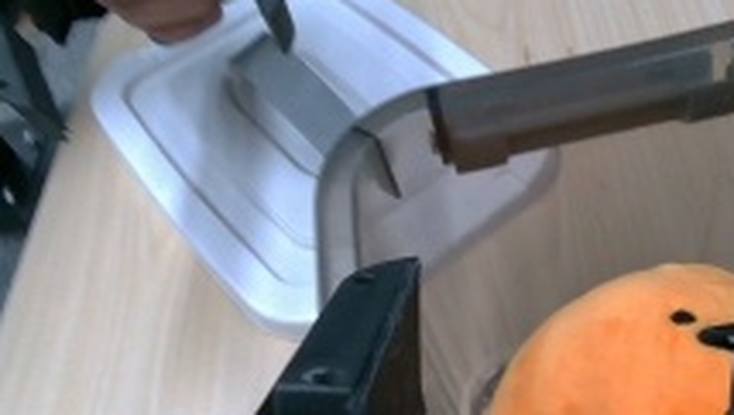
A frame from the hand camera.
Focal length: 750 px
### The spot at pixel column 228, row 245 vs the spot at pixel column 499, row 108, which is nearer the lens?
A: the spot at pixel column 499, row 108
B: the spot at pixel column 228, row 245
A

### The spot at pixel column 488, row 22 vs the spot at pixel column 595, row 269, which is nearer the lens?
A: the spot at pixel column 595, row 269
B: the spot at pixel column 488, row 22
A

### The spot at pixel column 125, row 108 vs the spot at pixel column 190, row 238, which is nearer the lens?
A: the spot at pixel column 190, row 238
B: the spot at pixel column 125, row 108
A

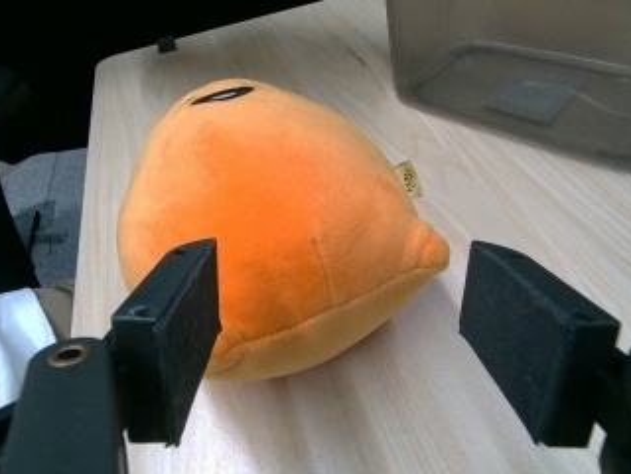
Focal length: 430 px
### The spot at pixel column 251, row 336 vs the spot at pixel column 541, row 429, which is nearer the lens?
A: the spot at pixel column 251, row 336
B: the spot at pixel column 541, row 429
B

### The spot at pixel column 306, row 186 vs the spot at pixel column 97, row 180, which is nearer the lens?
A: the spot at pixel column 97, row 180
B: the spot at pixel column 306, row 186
B

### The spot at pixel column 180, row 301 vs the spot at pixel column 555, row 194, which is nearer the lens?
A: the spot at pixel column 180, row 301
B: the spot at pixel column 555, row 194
A

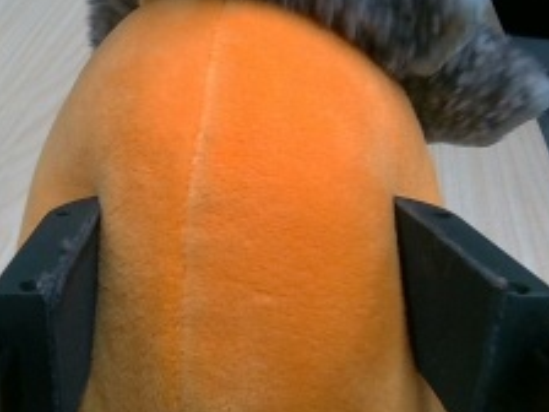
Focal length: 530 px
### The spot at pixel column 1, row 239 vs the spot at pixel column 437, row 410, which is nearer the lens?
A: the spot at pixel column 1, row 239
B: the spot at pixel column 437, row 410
B

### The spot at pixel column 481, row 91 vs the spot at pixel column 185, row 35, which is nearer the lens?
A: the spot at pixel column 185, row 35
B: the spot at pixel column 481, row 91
A

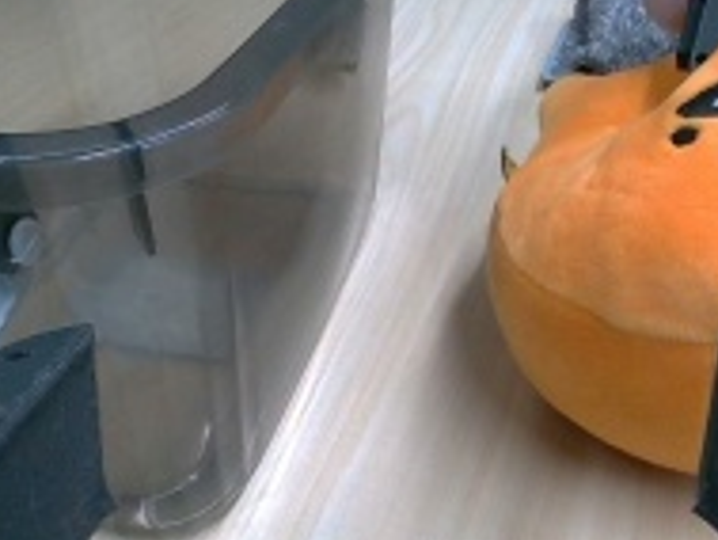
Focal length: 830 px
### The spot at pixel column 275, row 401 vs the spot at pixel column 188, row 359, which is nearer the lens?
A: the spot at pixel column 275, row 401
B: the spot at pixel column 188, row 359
B

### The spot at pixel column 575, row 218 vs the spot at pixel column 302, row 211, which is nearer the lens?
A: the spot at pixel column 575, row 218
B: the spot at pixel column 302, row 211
A

